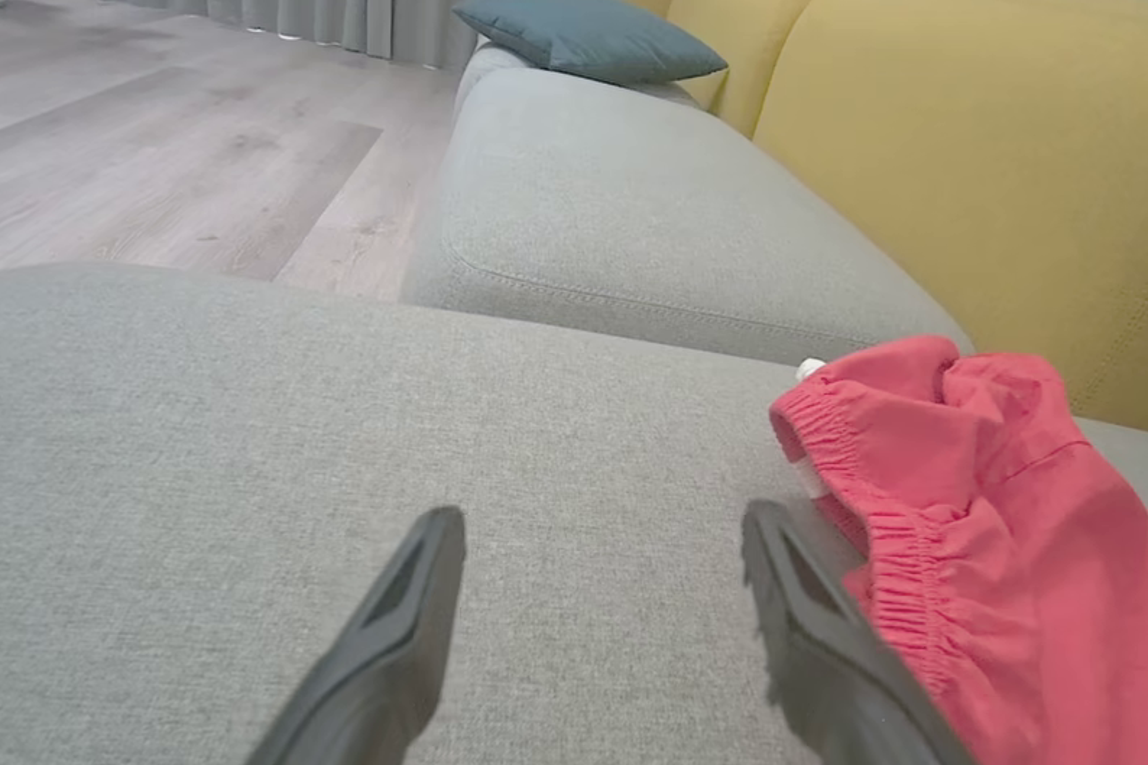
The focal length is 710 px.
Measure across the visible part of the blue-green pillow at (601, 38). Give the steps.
Actual span ≈ 66.0 cm
Edges: (456, 6), (726, 66)
Span in pixels = √((726 − 456)² + (66 − 6)²) = 277 px
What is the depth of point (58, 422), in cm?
26.0
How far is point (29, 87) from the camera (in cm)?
176.5
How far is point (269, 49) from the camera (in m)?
2.817
